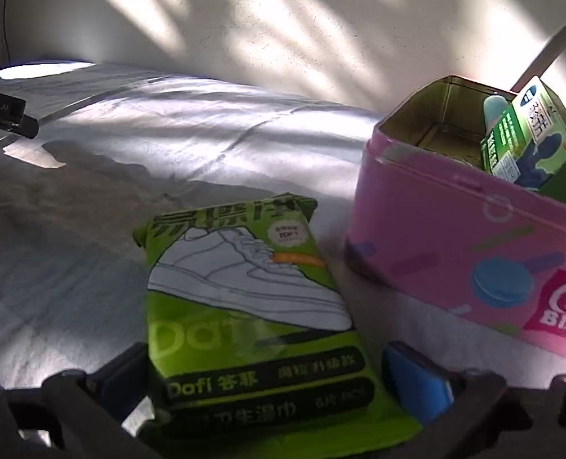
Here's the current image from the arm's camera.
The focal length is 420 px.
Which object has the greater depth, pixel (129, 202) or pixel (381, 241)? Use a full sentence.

Looking at pixel (129, 202) and pixel (381, 241), the one further back is pixel (129, 202).

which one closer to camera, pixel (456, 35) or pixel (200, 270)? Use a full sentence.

Between pixel (456, 35) and pixel (200, 270), the lens is nearest to pixel (200, 270).

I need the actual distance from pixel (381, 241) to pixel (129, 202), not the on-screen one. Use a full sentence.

The estimated distance from pixel (129, 202) to pixel (381, 241) is 15.4 centimeters.

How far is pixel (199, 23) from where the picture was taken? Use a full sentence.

The camera is separated from pixel (199, 23) by 52.5 centimeters.

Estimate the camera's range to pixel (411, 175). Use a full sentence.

The estimated depth of pixel (411, 175) from the camera is 16.9 centimeters.

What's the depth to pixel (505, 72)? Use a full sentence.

In this image, the depth of pixel (505, 72) is roughly 39.4 centimeters.

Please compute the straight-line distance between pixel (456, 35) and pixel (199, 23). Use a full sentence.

Between pixel (456, 35) and pixel (199, 23), the distance is 33.7 centimeters.

